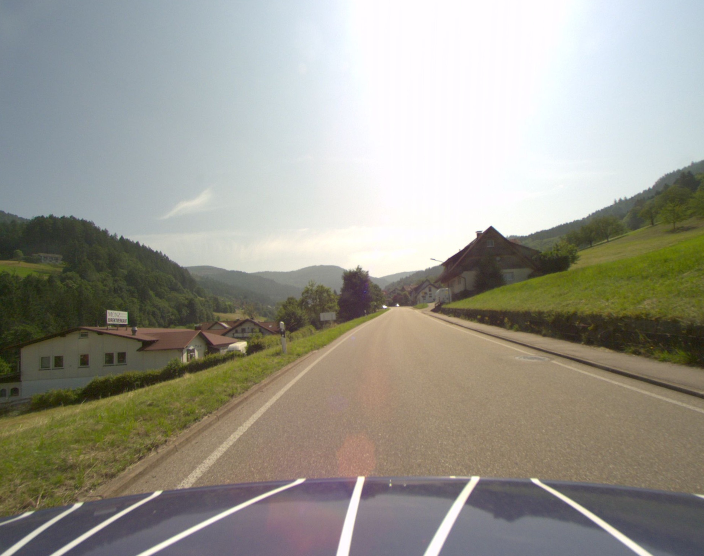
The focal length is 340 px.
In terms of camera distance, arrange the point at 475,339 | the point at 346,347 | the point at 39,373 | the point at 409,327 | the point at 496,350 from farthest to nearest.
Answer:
the point at 39,373 → the point at 409,327 → the point at 475,339 → the point at 346,347 → the point at 496,350

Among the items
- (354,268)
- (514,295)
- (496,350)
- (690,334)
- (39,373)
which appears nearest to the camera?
(690,334)

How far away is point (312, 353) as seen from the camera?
11936 mm

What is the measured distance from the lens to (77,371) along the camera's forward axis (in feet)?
121

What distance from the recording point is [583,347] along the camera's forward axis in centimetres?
980

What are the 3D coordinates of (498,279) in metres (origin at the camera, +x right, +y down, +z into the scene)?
(21.73, 0.24, 49.11)

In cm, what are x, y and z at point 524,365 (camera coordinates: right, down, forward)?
(441, 222, 828)

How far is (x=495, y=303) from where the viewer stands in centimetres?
2075

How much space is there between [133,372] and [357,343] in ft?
87.3

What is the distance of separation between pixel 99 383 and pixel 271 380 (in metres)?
31.7

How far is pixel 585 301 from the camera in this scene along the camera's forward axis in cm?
1132

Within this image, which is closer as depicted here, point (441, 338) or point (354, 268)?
point (441, 338)

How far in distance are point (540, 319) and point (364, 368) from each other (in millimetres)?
8434

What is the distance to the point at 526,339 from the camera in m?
12.5

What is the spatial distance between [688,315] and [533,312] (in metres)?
6.95

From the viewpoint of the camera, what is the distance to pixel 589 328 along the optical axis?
386 inches

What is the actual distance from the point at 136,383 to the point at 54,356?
14.8 meters

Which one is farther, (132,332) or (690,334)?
(132,332)

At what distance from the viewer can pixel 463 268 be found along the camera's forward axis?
52979 millimetres

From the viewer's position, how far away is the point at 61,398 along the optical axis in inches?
1171

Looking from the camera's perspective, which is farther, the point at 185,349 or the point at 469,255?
the point at 469,255

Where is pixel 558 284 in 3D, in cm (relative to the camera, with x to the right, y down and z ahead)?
(962, 31, 1541)

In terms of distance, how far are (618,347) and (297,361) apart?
344 inches
